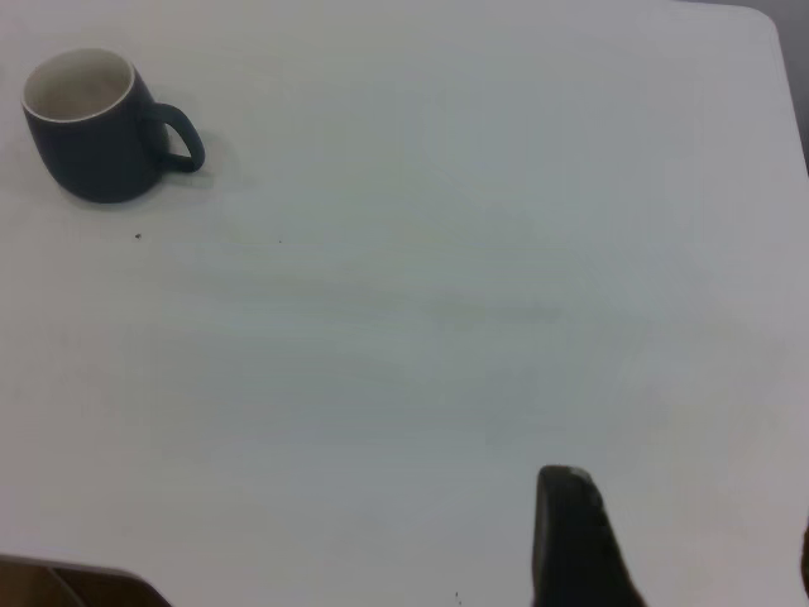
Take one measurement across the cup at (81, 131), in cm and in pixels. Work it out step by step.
Real span: about 8.9 cm
Opposite edges: (38, 151), (153, 101)
Span in the image = sqrt((153 - 38)^2 + (151 - 101)^2) = 125 px
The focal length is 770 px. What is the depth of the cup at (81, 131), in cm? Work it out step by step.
Distance from the camera = focal length * real span / span in the image = 770 * 8.9 / 125 = 54.8 cm
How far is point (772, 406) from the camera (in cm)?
50.7
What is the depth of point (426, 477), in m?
0.483
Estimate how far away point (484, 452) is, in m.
0.492
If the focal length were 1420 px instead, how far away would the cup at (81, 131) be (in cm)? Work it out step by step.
Distance from the camera = focal length * real span / span in the image = 1420 * 8.9 / 125 = 101.1 cm
